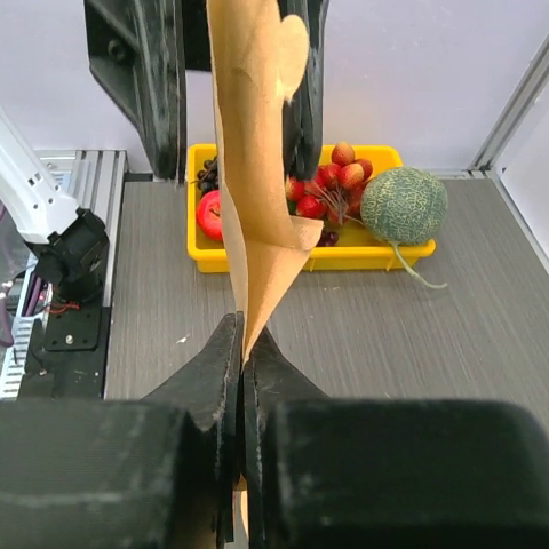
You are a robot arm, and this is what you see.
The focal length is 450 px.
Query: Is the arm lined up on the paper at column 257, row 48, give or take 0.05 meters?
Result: no
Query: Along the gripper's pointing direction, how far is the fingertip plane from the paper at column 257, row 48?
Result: Close to 2.3 centimeters.
